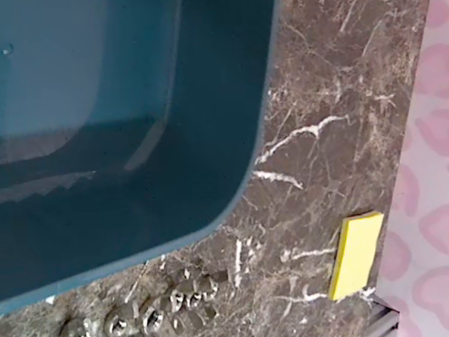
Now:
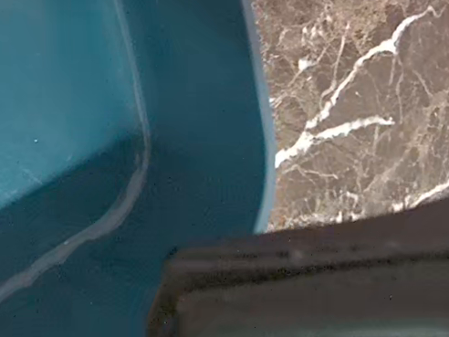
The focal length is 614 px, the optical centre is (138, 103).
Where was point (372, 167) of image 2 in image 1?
[280, 214]
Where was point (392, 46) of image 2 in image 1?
[317, 131]
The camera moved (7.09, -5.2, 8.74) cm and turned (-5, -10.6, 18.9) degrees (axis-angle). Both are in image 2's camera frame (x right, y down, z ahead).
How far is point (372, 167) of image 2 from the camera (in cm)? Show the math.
In image 1: (280, 214)
Lens distortion: small, but non-square pixels can throw off triangulation
Depth ≈ 37.8 cm
